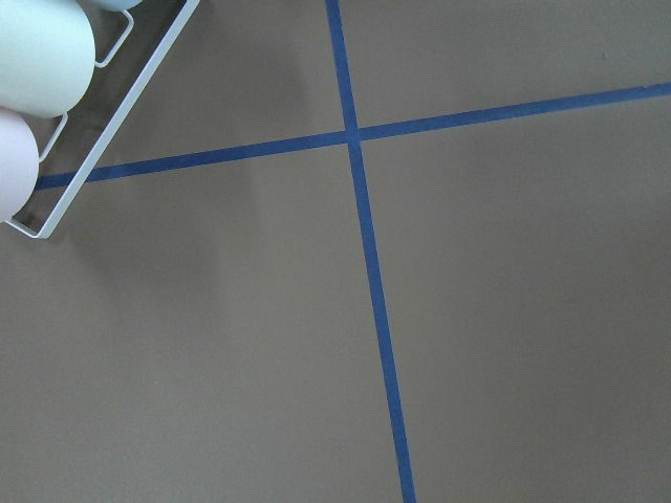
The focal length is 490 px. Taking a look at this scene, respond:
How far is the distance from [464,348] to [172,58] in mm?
320

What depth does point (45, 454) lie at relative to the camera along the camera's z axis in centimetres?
37.6

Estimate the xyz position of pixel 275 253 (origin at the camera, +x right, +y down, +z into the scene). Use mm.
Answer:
(-47, -1, 379)

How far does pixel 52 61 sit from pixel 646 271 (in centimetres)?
43.4

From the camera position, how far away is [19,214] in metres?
0.373

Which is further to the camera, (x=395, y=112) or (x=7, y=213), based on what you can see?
(x=395, y=112)

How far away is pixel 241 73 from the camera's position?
0.378 metres

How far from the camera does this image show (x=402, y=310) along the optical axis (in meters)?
0.380

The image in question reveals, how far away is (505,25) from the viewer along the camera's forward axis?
0.382m

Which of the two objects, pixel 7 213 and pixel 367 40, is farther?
pixel 367 40

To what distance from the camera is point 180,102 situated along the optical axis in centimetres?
37.8

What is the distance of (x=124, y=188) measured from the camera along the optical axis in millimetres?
377

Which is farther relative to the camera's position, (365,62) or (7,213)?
(365,62)

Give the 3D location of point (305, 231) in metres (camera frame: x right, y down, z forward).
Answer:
(-0.024, -0.018, 0.379)

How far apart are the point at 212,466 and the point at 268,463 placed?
4.4 cm

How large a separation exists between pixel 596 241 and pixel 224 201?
292 mm

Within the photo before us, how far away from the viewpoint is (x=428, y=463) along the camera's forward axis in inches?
14.96

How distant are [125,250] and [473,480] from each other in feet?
1.063

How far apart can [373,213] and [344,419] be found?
16.2 centimetres

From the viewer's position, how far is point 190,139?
378 mm

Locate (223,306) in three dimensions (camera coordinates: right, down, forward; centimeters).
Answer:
(-8.7, 4.0, 37.8)
